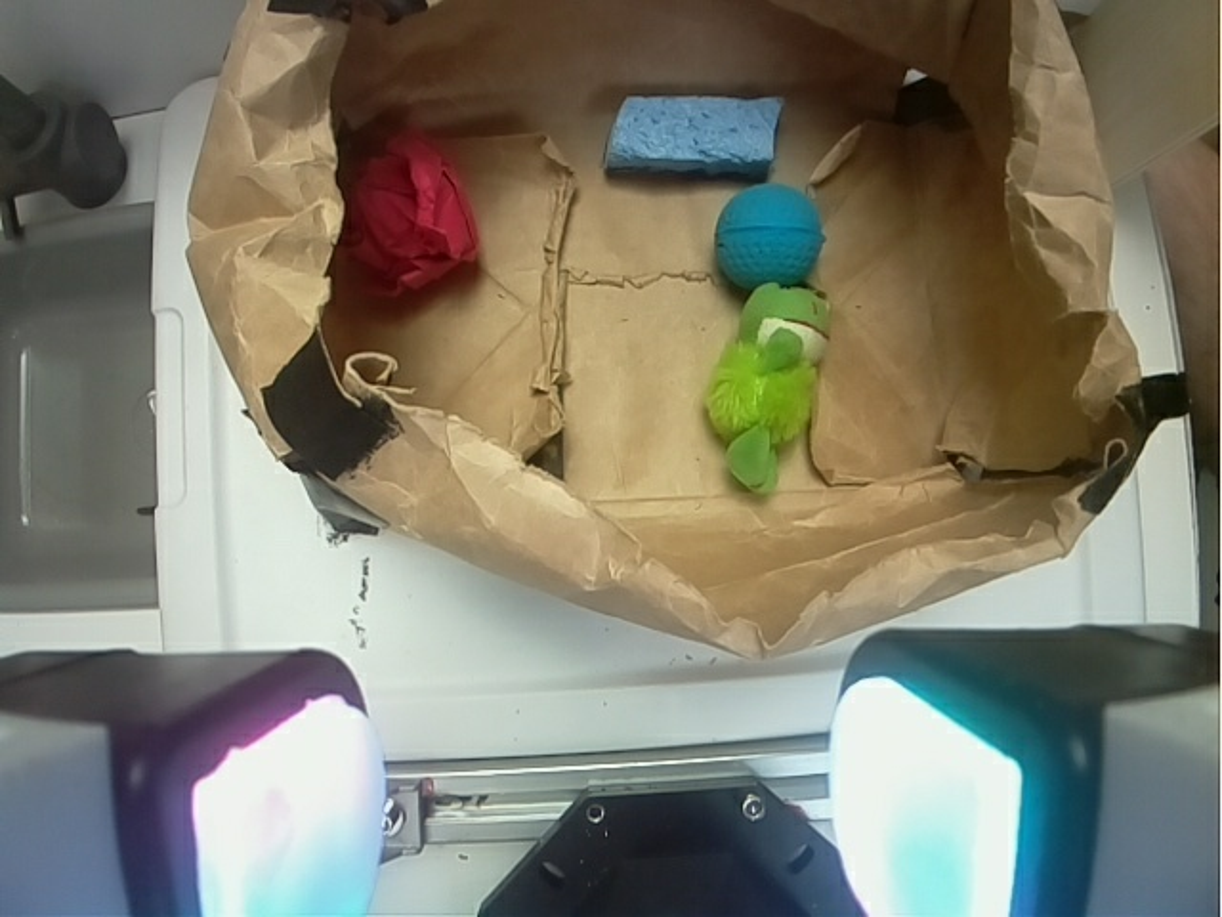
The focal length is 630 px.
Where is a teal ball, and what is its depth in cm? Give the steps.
Location: (772, 235)
Edge pixels: (715, 241), (822, 230)
Span in pixels = √((822 - 715)² + (241 - 230)²) = 108 px
Real span ≈ 3.9 cm
Distance from the camera = focal length · real span / span in pixels = 630 · 3.9 / 108 = 22.8 cm
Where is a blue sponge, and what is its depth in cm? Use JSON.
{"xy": [692, 136], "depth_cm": 24.0}
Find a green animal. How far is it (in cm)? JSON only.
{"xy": [764, 383], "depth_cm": 22.3}
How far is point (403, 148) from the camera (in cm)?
20.8
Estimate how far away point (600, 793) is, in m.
0.235
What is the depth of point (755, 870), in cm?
22.6
